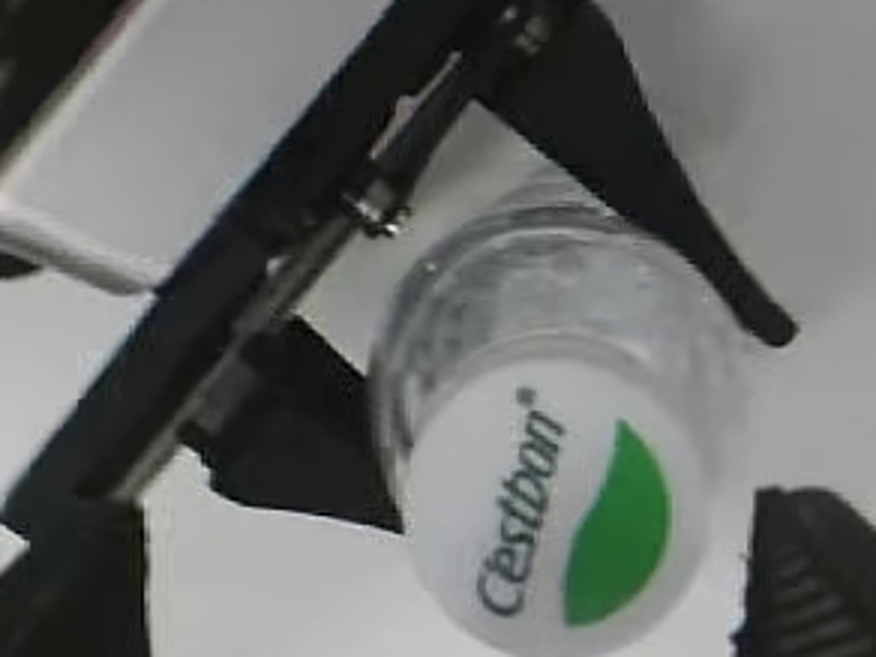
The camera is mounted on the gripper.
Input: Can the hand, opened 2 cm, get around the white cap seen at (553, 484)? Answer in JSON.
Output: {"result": false}
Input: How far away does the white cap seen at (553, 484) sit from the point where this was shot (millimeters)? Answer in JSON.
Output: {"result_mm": 146}
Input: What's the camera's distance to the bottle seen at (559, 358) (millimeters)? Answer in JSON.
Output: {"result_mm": 148}
